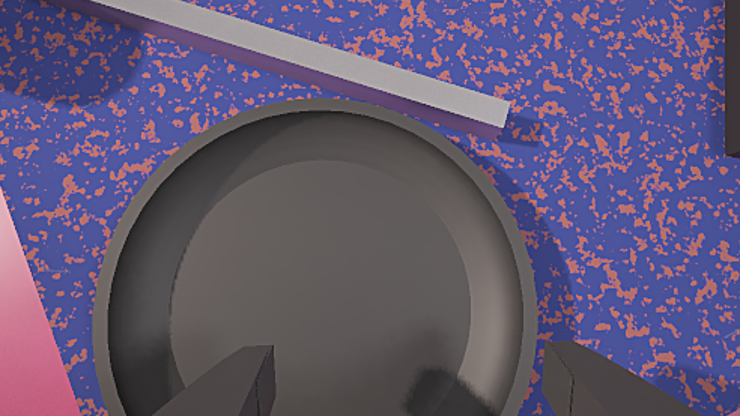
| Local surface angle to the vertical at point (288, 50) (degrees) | 90 |
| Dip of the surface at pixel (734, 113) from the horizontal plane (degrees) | 90 |
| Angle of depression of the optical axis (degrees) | 79 |
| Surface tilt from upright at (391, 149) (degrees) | 54 |
